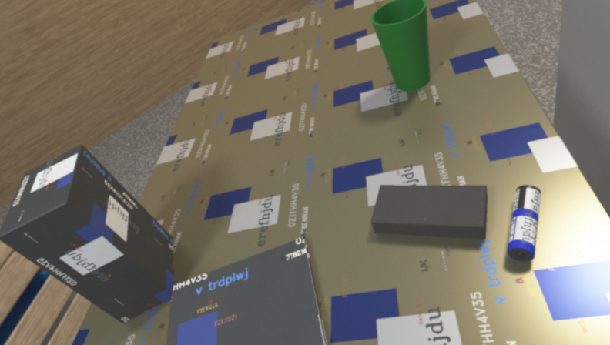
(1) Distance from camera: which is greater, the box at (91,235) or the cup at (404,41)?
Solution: The cup
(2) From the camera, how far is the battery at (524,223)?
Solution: About 341 millimetres
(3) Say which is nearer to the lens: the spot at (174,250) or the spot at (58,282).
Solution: The spot at (174,250)
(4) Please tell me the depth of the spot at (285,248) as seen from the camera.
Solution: About 431 millimetres
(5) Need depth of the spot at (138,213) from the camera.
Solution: About 463 millimetres
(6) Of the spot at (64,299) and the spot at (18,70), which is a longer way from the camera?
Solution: The spot at (18,70)
